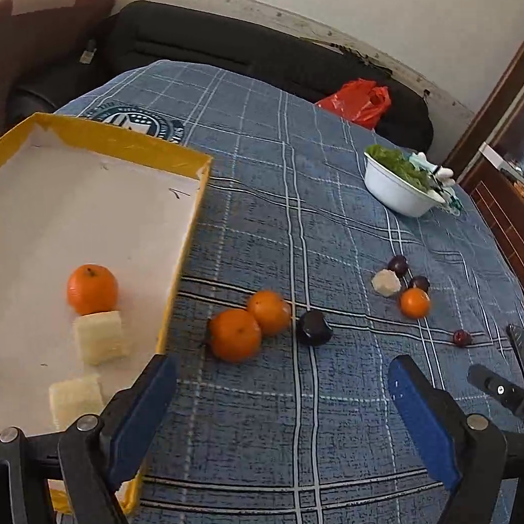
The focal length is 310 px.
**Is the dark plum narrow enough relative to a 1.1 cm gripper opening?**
Nope

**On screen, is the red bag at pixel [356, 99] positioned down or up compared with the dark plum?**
Up

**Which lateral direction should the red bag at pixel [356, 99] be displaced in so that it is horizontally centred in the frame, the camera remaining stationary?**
Left

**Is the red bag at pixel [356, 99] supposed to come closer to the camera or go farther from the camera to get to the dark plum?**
Closer

